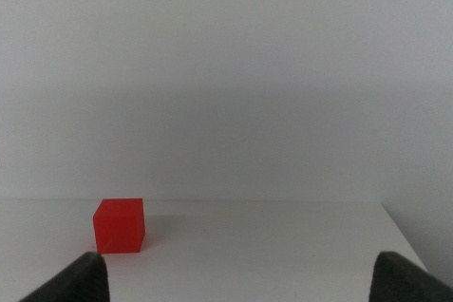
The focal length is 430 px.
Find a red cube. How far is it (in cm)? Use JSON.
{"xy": [119, 226], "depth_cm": 50.7}
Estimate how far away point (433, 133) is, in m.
0.61
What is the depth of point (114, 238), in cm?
51.4
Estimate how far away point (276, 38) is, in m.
0.57
